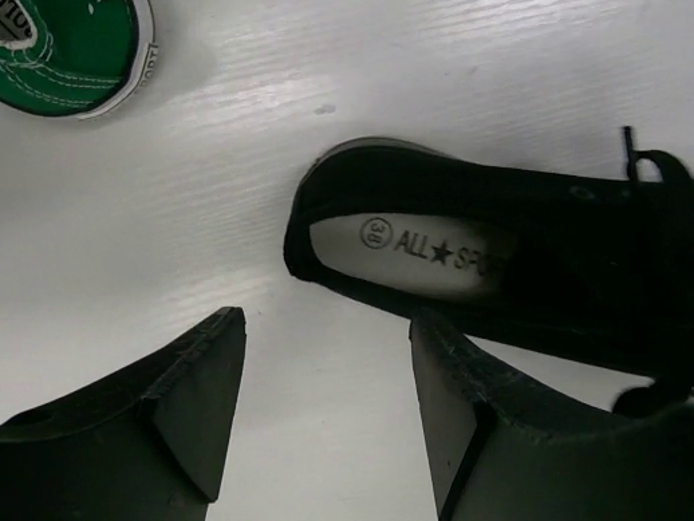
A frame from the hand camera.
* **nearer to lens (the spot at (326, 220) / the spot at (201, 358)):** spot at (201, 358)
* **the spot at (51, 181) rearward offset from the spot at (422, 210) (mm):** 42
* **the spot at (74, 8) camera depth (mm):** 151
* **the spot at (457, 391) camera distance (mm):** 92
